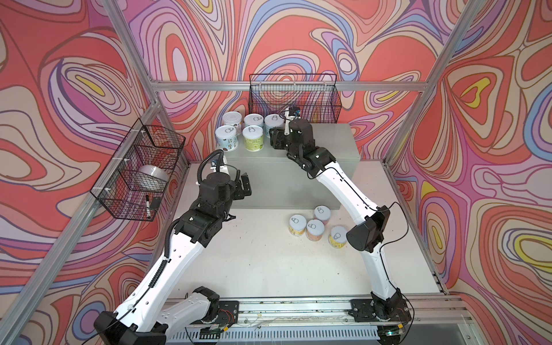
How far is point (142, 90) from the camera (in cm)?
88.1
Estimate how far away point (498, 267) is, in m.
0.644
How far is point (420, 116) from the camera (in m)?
0.999
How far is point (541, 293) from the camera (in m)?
0.540
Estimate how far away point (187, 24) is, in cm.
77.0
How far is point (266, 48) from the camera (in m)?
0.836
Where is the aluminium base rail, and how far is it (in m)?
(424, 310), 0.771 m
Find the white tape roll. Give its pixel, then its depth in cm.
(150, 176), 70.7 cm
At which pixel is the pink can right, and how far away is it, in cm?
(321, 212), 95.3 cm
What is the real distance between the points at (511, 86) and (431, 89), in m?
0.337
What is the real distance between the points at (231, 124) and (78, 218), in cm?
53.6
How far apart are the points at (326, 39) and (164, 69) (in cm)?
66.6
